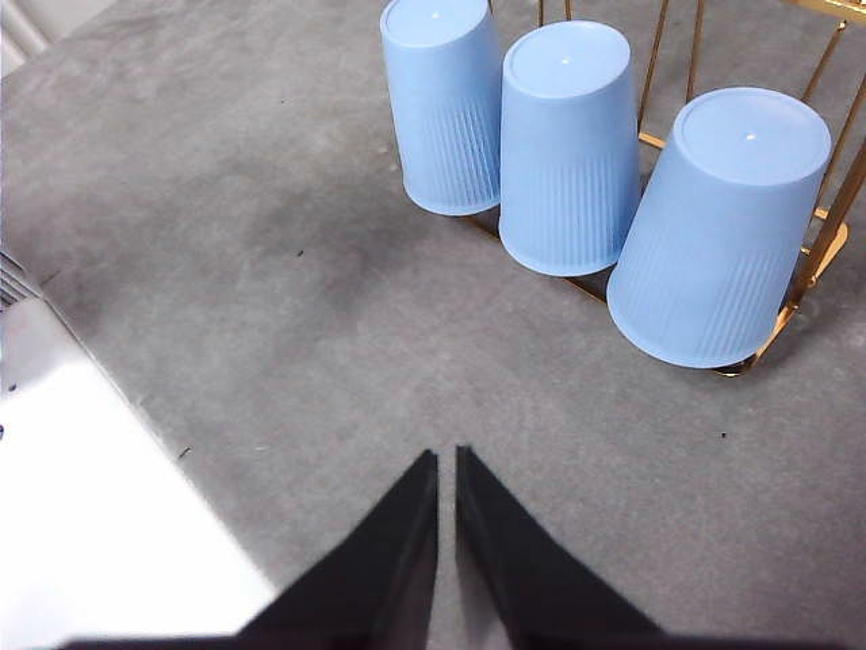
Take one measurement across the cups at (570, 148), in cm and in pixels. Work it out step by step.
Actual size ≈ 6.5 cm
Opposite edges: (501, 148), (637, 148)
Apparent size = 637 - 501 = 136 px
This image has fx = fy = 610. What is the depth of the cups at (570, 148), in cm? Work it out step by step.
Depth = focal length · actual size / apparent size = 610 · 6.5 / 136 = 29.2 cm
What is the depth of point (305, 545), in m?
0.335
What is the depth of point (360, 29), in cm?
57.6
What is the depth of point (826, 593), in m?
0.274
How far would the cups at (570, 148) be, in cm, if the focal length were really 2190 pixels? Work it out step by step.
Depth = focal length · actual size / apparent size = 2190 · 6.5 / 136 = 104.7 cm
